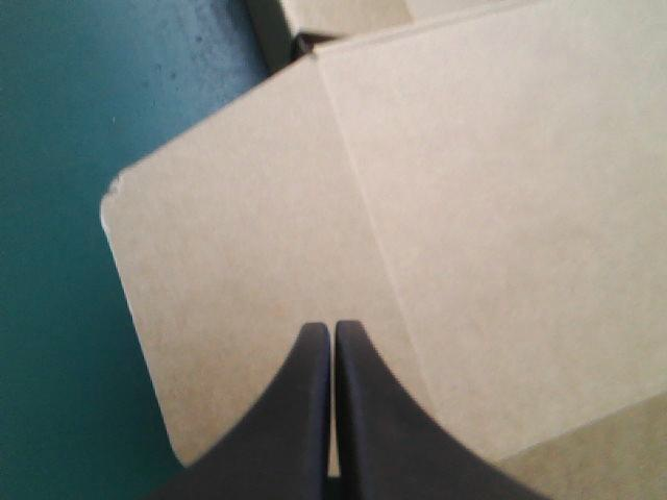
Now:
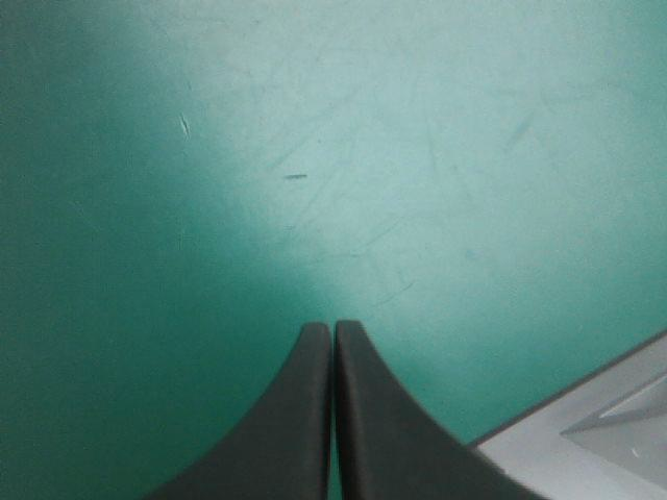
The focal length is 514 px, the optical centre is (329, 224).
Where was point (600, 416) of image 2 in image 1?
out of view
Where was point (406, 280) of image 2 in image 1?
hidden
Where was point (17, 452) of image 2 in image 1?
out of view
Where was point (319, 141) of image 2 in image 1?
hidden
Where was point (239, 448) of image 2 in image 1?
on the gripper
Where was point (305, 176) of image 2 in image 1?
hidden
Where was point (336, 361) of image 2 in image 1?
on the gripper
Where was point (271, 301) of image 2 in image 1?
hidden
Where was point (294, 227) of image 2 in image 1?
hidden
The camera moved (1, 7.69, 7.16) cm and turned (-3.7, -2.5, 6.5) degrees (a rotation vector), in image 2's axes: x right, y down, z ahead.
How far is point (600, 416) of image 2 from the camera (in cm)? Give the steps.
Match in image 1: out of view, so can't triangulate
Estimated depth: about 21.4 cm
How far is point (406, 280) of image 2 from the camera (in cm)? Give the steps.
Match in image 1: hidden, so can't triangulate
Estimated depth: about 21.1 cm
